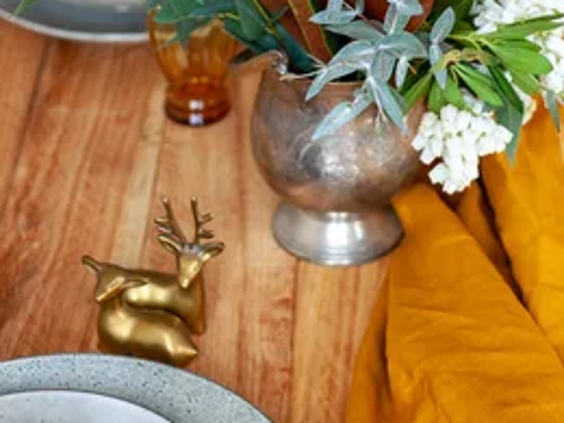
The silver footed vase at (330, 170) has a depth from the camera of 1.66 meters.
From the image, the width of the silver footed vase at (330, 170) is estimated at 0.12 meters.
